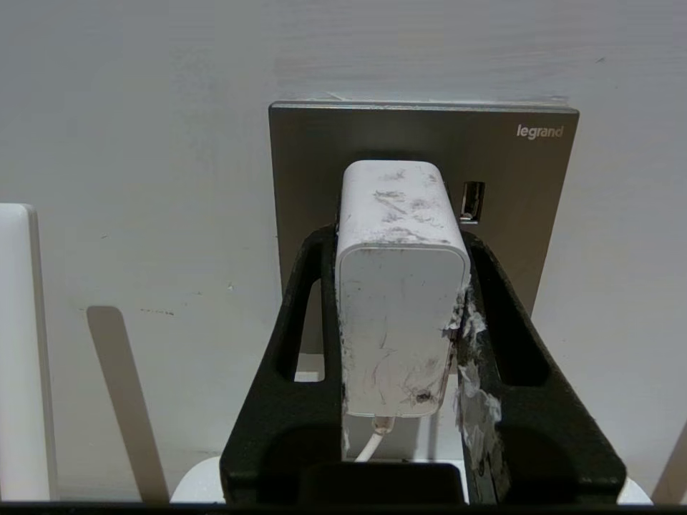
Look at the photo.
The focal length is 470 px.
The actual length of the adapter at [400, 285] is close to 70 mm.
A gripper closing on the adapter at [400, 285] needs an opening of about 28 mm.
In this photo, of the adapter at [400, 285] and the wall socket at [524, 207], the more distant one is the wall socket.
